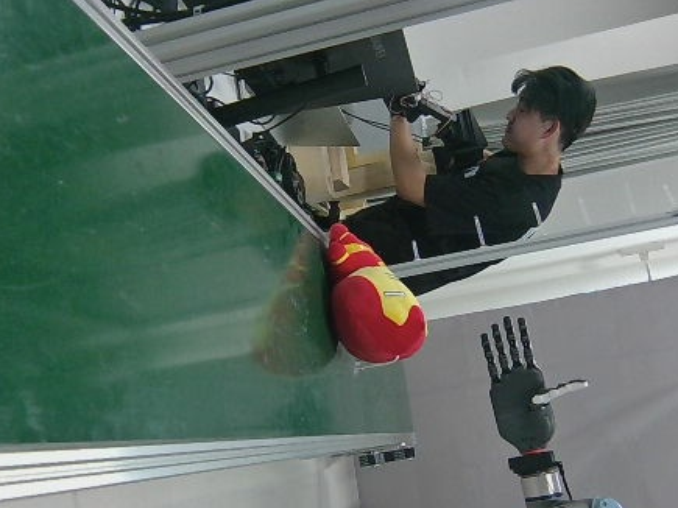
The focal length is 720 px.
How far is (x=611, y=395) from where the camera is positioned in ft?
5.43

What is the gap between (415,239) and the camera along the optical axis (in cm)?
198.0

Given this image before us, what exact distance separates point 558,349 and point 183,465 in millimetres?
1433

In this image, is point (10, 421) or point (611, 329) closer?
point (10, 421)

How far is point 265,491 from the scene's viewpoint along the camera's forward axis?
113.5 cm

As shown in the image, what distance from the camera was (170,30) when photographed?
70.1 cm

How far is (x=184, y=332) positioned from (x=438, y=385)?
1376 mm

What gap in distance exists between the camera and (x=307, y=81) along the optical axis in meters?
1.33

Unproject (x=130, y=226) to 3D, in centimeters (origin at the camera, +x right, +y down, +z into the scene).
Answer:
(-12.2, -1.6, 42.6)

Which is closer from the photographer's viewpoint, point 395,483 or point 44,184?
point 44,184

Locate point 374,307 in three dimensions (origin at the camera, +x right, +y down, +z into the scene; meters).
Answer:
(0.045, 0.067, 0.895)

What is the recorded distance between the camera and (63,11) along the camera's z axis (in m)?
0.40

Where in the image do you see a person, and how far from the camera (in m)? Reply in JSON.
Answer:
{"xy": [487, 190], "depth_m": 1.936}

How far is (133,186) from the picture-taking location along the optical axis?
1.453ft

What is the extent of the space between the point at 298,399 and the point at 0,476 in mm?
441

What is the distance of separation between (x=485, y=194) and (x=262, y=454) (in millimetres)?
1470

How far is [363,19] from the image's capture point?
0.69 metres
